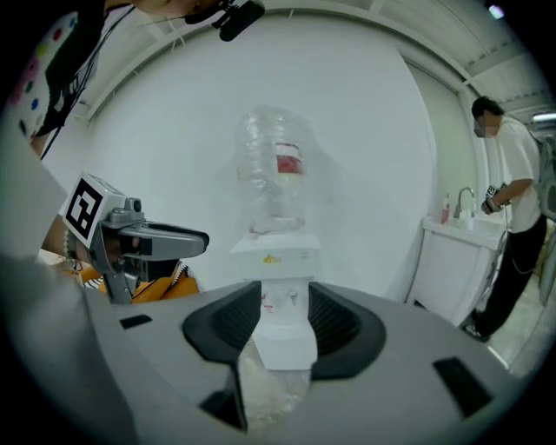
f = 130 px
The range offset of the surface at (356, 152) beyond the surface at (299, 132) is 19.9 centimetres.
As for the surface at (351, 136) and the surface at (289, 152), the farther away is the surface at (351, 136).
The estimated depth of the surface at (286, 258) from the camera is 38.6 centimetres.
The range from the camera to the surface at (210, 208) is 67.4 centimetres.
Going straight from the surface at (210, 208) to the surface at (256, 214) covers 38.7 centimetres.
